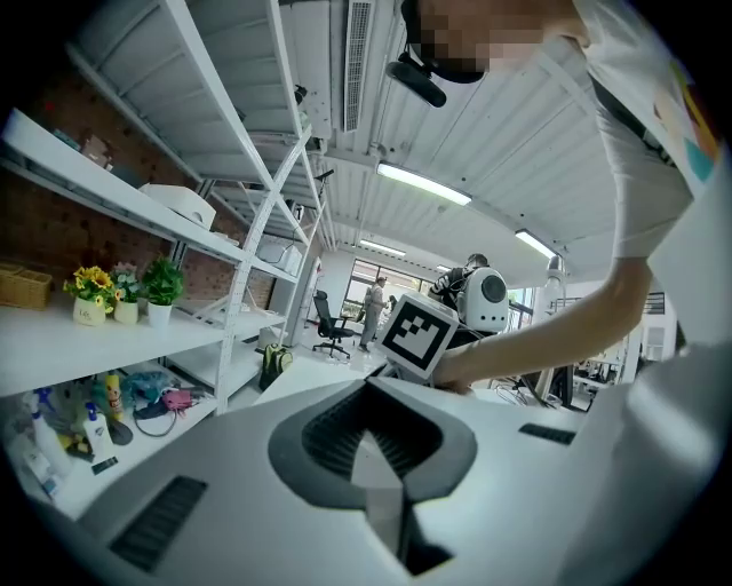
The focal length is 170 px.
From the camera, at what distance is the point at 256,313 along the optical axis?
135.9 cm

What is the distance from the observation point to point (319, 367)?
1.230 feet

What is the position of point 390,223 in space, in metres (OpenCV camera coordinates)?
(0.567, -1.568, 3.674)

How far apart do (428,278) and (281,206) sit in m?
4.463

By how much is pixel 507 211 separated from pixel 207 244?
3396mm

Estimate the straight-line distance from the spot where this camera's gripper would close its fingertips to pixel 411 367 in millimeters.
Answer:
64

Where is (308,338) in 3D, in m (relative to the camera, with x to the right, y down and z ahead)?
(-1.180, 0.925, 3.404)

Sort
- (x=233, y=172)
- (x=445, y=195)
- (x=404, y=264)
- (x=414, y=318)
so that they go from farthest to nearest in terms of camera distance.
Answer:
1. (x=404, y=264)
2. (x=445, y=195)
3. (x=233, y=172)
4. (x=414, y=318)

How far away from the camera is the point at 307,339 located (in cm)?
328.4

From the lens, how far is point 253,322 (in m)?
1.096

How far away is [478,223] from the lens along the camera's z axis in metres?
2.676

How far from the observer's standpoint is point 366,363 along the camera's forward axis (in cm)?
285.7

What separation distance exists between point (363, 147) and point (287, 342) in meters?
2.990

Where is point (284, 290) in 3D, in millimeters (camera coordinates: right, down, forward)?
(-1257, -54, 2524)

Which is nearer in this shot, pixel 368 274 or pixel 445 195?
pixel 445 195

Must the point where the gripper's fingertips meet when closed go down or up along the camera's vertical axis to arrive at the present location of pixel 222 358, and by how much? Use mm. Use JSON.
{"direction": "down", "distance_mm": 299}

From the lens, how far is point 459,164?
1.679m

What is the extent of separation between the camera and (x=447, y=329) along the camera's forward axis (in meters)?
0.156

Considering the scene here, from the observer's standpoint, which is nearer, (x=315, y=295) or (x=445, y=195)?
(x=445, y=195)

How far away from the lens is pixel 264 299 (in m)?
2.425

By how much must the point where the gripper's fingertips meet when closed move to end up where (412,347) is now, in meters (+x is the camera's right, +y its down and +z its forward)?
(0.039, 0.000, 0.053)

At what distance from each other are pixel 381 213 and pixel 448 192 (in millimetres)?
1771

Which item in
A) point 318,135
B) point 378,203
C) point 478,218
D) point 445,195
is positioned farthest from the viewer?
point 378,203

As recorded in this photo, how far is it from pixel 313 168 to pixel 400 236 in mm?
2537

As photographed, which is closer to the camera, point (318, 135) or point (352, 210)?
point (318, 135)

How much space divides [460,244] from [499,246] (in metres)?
0.865

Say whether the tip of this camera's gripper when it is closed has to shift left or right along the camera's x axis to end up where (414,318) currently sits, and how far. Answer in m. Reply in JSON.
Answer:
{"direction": "right", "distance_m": 0.042}
